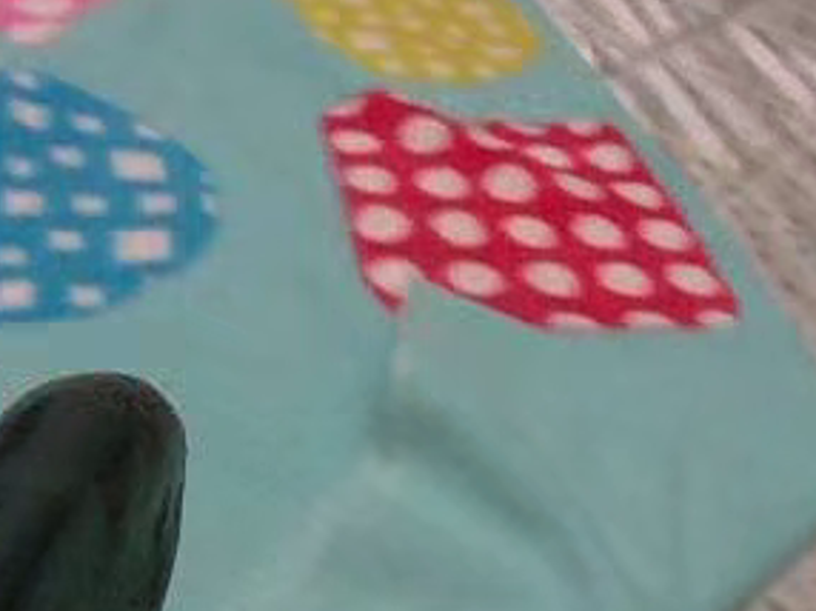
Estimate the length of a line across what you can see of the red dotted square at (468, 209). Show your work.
Actual size ≈ 13.8 cm
Edge pixels: (343, 195), (700, 237)
Size in the image = √((700 - 343)² + (237 - 195)²) = 359 px
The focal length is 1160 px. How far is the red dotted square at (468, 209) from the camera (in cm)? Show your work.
Depth = focal length × actual size / size in the image = 1160 × 13.8 / 359 = 44.6 cm
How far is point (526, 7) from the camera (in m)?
0.615
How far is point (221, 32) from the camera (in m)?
0.502
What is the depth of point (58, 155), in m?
0.397
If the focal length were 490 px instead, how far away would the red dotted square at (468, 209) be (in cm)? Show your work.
Depth = focal length × actual size / size in the image = 490 × 13.8 / 359 = 18.8 cm
